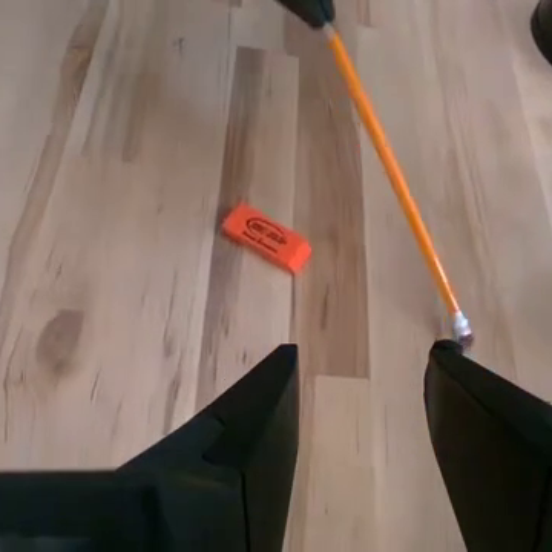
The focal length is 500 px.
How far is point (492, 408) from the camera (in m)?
0.073
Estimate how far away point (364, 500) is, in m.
0.229
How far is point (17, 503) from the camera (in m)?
0.035
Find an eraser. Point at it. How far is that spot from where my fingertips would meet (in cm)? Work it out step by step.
Where the fingertips would meet: at (370, 364), depth ≈ 10.9 cm
Eraser: at (252, 229), depth ≈ 27.2 cm
Ahead = object depth − fingertip depth = 27.2 − 10.9 = 16.3 cm
Right of the fingertips ≈ -4.9 cm
Down from the fingertips ≈ -4.6 cm
Total distance = √(ahead² + right² + down²) = √(16.3² + (-4.9)² + (-4.6)²) = 17.6 cm
